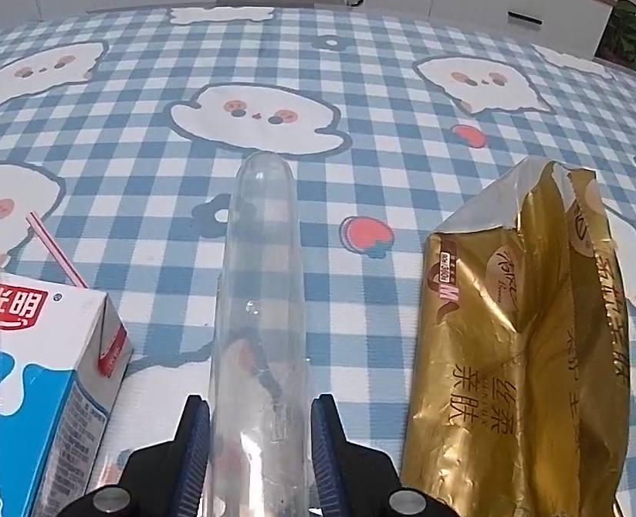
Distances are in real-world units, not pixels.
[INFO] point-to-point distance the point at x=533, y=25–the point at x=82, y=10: 132.0 centimetres
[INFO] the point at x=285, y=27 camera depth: 36.1 centimetres
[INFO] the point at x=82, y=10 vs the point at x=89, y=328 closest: the point at x=89, y=328
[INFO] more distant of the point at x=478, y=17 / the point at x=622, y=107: the point at x=478, y=17
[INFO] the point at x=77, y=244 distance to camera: 20.7 centimetres
